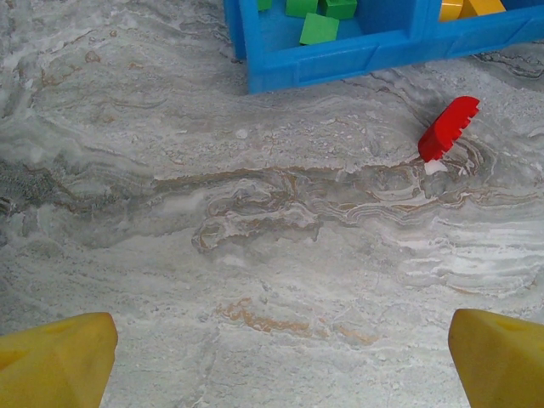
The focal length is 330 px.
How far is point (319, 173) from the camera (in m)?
0.297
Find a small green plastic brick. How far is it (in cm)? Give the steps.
Pixel: (320, 29)
Opposite edges: (303, 27), (336, 35)
Apparent size = sqrt((336 - 303)^2 + (35 - 27)^2) = 34 px
Actual size: about 3.1 cm
Distance from the camera = focal length * actual size / apparent size = 330 * 3.1 / 34 = 30.1 cm
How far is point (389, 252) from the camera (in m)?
0.278
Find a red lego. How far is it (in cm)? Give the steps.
Pixel: (439, 139)
Opposite edges: (422, 158), (473, 97)
Apparent size = sqrt((473 - 422)^2 + (158 - 97)^2) = 80 px
Actual size: about 6.8 cm
Distance from the camera = focal length * actual size / apparent size = 330 * 6.8 / 80 = 28.1 cm
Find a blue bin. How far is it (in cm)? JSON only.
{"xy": [392, 33], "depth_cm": 27.8}
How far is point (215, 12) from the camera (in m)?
0.349
